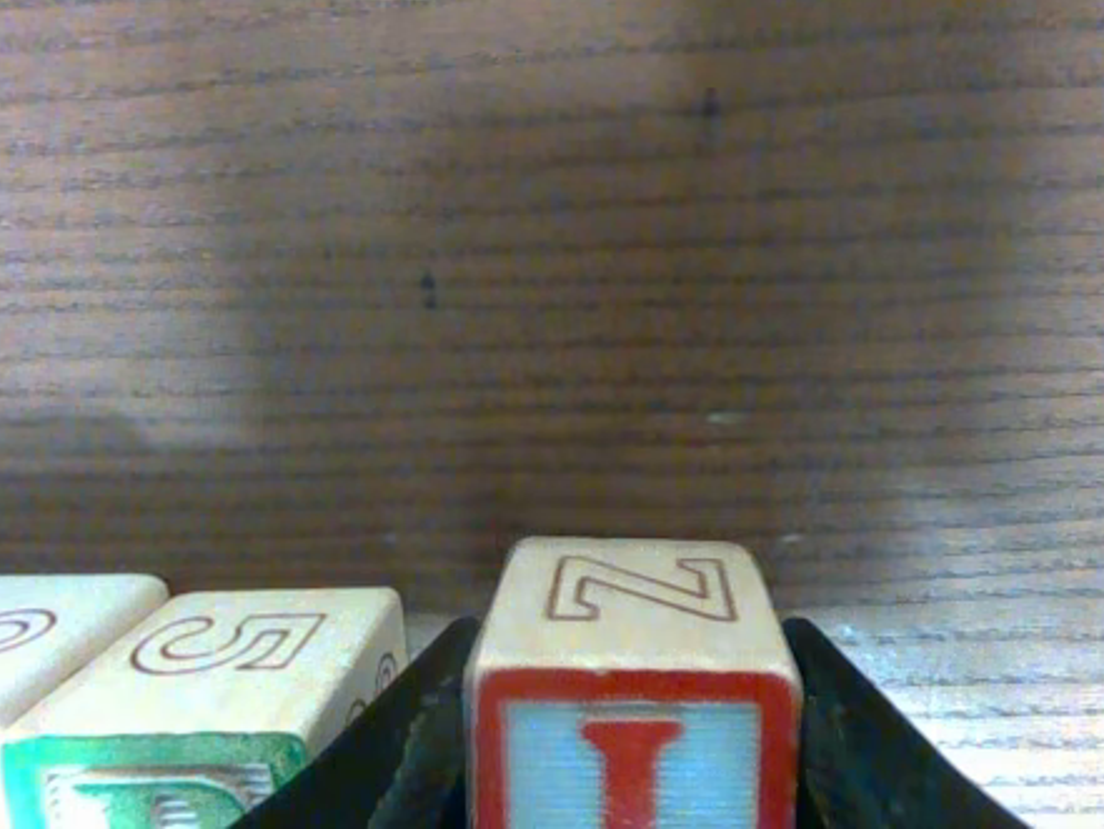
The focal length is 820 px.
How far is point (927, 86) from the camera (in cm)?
9.1
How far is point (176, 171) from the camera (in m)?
0.094
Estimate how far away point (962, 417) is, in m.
0.098
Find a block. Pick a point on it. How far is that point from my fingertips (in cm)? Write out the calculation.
Where the fingertips would meet: at (613, 666), depth ≈ 9.5 cm
Block: at (629, 677), depth ≈ 7.0 cm
Forward = object depth − fingertip depth = 7.0 − 9.5 = -2.5 cm
Right of the fingertips ≈ 0.2 cm
Down from the fingertips ≈ -0.8 cm
Total distance = √(forward² + right² + down²) = √((-2.5)² + 0.2² + (-0.8)²) = 2.6 cm
